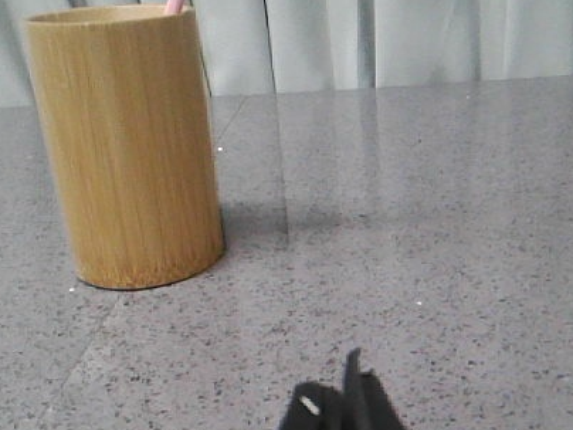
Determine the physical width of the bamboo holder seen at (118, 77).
around 77 millimetres

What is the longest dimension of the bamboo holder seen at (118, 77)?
around 149 millimetres

